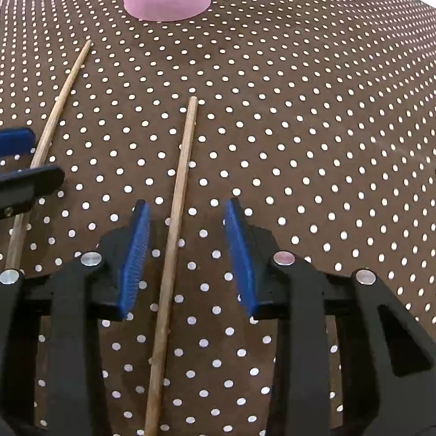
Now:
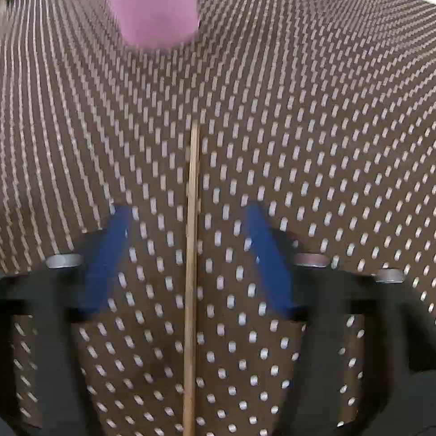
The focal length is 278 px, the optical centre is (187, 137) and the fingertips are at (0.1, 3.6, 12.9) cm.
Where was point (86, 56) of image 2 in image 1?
[82, 21]
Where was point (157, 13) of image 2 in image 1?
out of view
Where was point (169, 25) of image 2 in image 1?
out of view
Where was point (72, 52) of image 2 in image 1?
[67, 16]
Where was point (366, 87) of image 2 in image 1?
[369, 79]
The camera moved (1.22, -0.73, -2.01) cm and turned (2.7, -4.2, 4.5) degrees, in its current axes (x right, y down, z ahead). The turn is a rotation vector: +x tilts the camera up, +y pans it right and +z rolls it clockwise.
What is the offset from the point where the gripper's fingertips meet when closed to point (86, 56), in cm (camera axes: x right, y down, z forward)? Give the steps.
Same point in image 1: (82, 21)
Lens distortion: too large to triangulate
Depth ≈ 26.1 cm
Right of the camera ≈ -10.3 cm
Down from the camera ≈ -8.2 cm
From the fingertips = (right, down, depth) − fingertips = (-10.3, -8.2, 26.1) − (0.1, 3.6, 12.9) = (-10.4, -11.8, 13.2) cm
If I closed now, would that point be between the fingertips? no
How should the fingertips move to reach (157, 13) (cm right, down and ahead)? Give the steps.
Same point in image 1: out of view, so can't triangulate
Depth ≈ 21.8 cm
Right of the camera ≈ -2.5 cm
Down from the camera ≈ -10.5 cm
From the fingertips = (right, down, depth) − fingertips = (-2.5, -10.5, 21.8) − (0.1, 3.6, 12.9) = (-2.6, -14.1, 8.9) cm
If I closed now, would that point be between the fingertips? no
